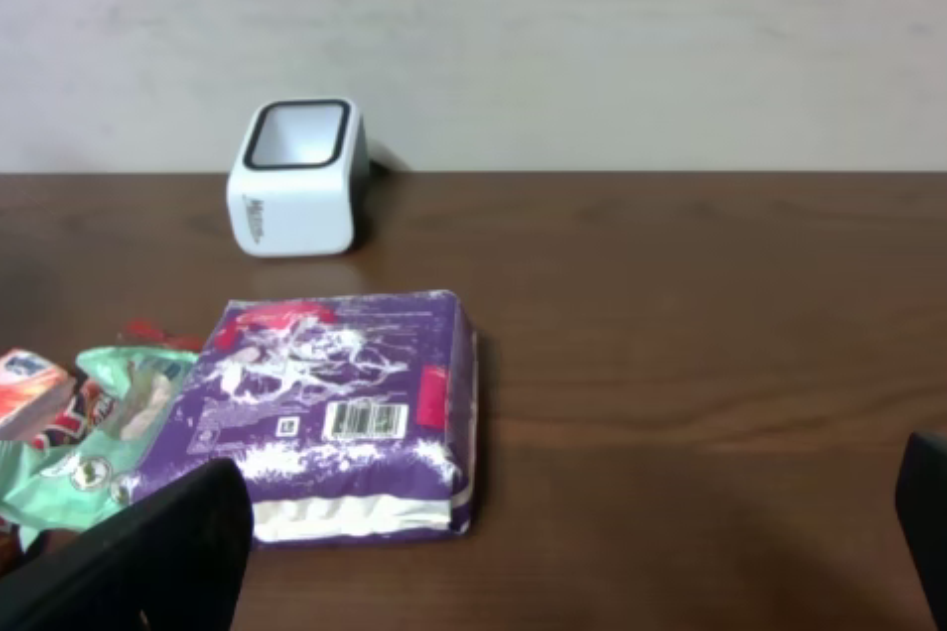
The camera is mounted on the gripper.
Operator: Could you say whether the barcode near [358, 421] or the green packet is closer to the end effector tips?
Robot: the barcode
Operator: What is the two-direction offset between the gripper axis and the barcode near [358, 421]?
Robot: 8.0 cm left, 8.9 cm down
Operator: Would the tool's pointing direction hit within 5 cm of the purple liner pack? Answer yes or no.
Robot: no
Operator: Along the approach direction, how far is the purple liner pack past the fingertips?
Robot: 14.7 cm
